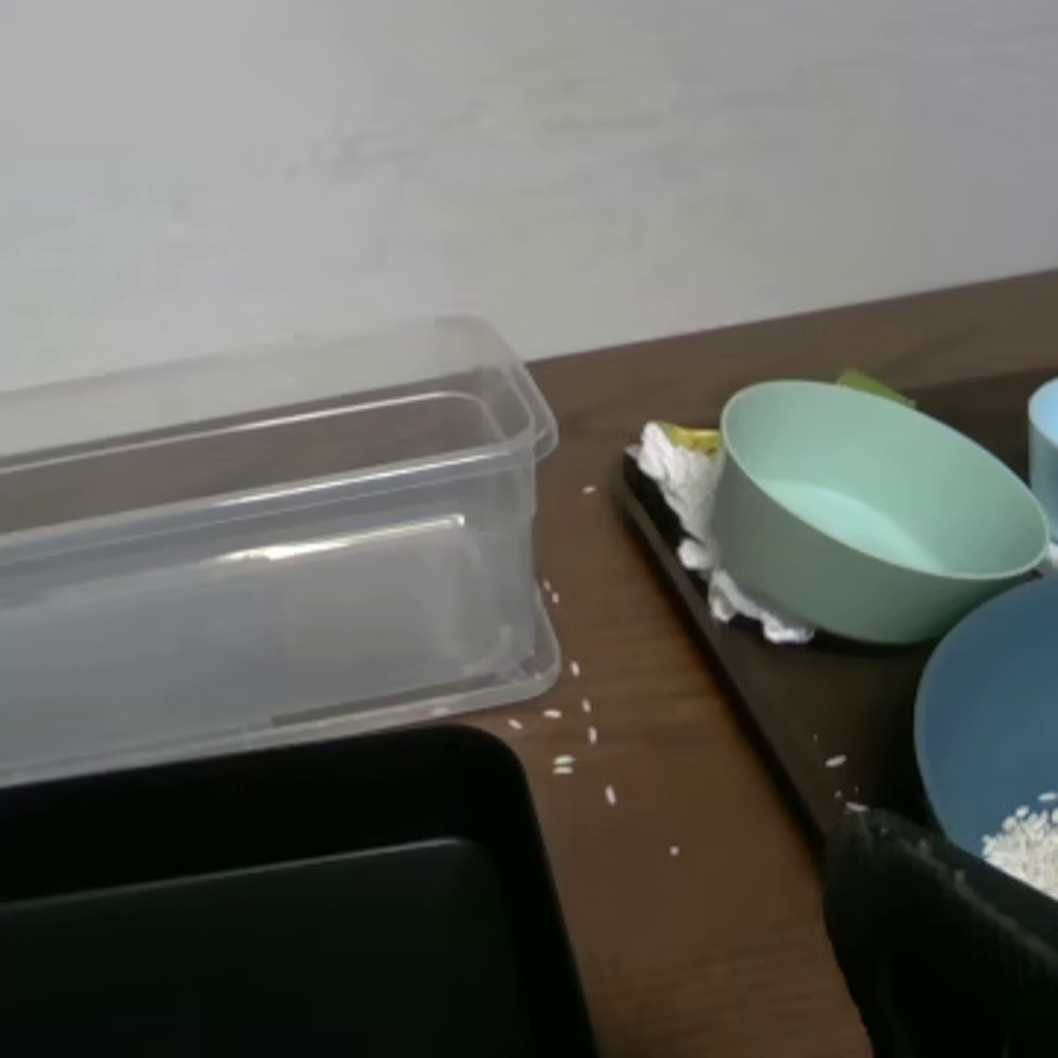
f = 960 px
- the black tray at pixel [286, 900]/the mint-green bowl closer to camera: the black tray
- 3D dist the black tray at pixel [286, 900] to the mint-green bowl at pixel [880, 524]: 280 millimeters
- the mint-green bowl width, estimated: 108 millimeters
